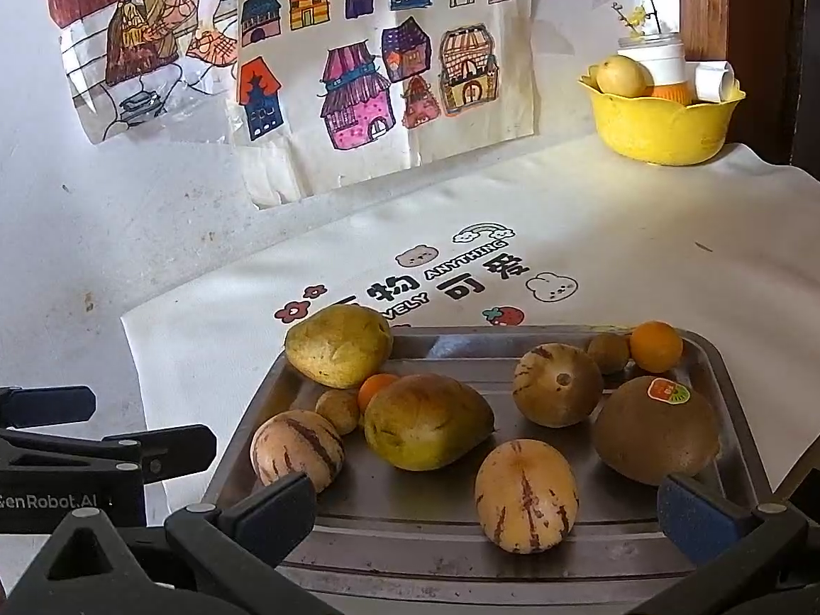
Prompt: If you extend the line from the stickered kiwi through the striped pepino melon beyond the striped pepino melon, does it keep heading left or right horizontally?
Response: Left.

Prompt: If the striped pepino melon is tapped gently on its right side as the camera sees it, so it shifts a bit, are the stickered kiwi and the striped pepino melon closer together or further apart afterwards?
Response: Further apart.

